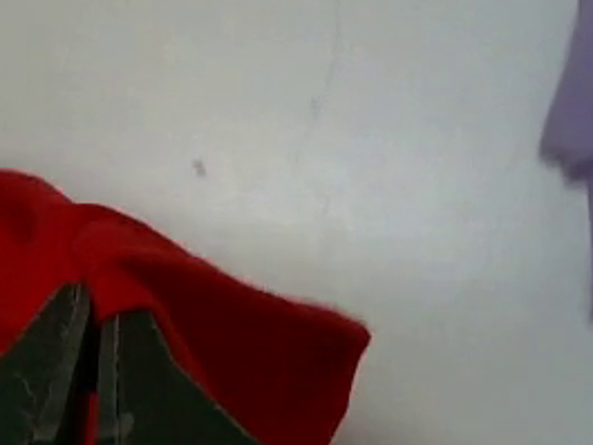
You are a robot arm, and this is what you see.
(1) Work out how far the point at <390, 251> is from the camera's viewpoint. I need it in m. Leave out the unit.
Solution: 0.493
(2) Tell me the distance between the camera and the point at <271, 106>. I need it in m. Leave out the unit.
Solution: 0.515
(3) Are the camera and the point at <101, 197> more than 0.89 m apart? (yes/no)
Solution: no
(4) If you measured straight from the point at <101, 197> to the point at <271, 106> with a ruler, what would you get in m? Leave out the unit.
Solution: 0.114
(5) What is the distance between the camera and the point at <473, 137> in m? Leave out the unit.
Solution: 0.501
